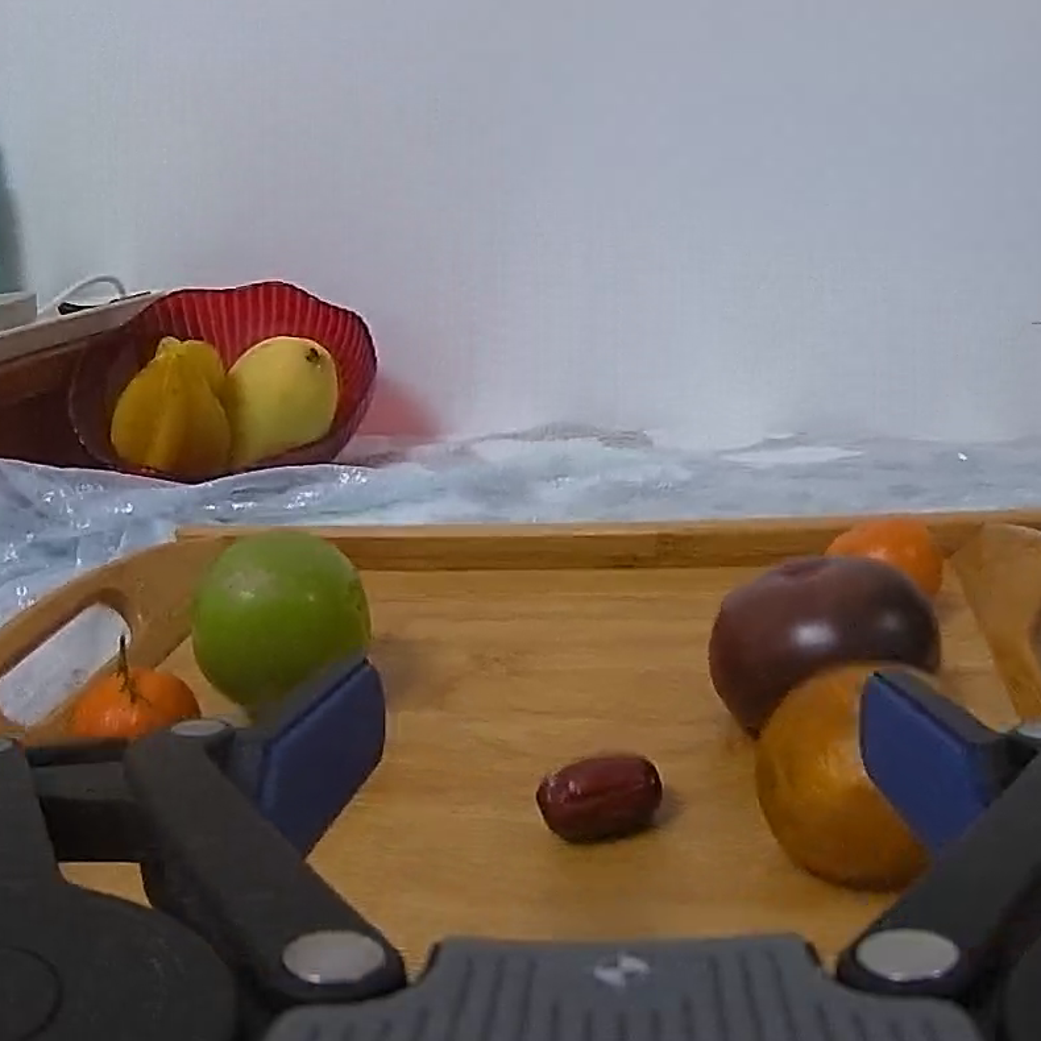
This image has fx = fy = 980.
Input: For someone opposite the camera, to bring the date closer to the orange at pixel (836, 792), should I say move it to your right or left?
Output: left
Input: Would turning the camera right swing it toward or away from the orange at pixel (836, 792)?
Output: toward
